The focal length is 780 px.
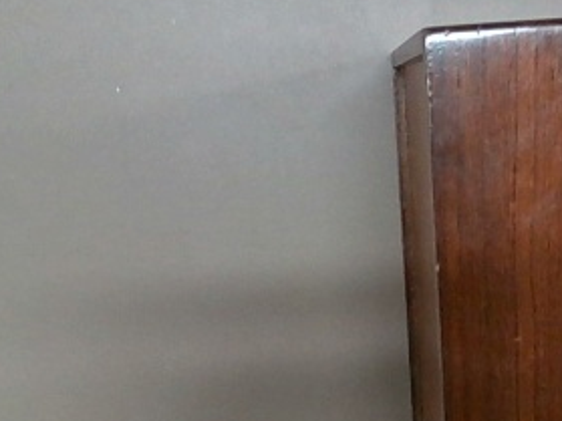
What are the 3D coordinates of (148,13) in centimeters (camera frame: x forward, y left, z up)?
(56.7, 9.6, 14.3)

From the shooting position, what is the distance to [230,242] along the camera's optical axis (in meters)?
0.588

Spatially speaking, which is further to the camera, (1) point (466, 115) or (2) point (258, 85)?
(2) point (258, 85)

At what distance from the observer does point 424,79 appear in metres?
0.368

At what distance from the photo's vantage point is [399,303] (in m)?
0.587

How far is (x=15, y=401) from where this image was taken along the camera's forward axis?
61.6cm

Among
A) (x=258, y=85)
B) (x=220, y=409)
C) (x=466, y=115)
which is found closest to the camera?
(x=466, y=115)

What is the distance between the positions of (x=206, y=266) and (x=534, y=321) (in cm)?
28.4

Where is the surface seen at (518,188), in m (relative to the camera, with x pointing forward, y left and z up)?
(0.361, -0.111, 0.010)

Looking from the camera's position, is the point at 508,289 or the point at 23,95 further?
the point at 23,95

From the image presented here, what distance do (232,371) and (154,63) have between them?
9.42 inches

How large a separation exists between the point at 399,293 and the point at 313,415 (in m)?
0.117

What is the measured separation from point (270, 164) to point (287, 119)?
0.114 ft

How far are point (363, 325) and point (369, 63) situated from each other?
0.195 metres

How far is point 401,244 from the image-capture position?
580 mm

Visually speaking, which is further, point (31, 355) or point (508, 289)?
point (31, 355)

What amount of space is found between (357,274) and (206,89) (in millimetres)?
177

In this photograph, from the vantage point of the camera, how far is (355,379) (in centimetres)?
59.7

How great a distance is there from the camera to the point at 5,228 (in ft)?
1.958

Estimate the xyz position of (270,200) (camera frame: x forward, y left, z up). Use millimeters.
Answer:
(582, 7, 8)

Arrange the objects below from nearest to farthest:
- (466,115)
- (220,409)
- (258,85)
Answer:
(466,115)
(258,85)
(220,409)

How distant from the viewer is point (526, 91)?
355mm

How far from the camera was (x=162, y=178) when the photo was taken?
58.4 cm
